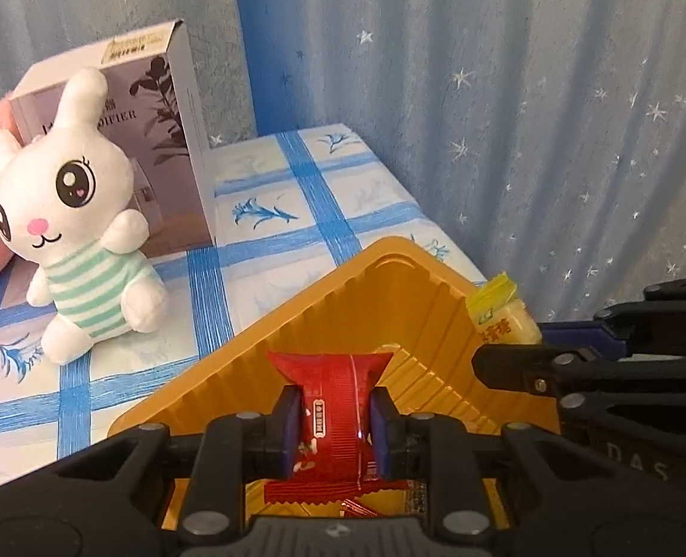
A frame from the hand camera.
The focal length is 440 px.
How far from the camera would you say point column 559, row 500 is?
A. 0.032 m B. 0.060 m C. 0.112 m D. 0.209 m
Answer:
B. 0.060 m
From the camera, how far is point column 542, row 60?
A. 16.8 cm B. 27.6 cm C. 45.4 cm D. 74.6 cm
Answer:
C. 45.4 cm
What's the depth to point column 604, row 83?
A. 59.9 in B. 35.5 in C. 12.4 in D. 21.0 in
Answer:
D. 21.0 in
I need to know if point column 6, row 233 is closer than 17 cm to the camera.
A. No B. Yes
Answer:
A. No
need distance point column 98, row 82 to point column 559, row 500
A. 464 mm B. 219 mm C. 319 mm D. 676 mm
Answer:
C. 319 mm
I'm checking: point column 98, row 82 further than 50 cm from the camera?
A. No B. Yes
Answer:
A. No
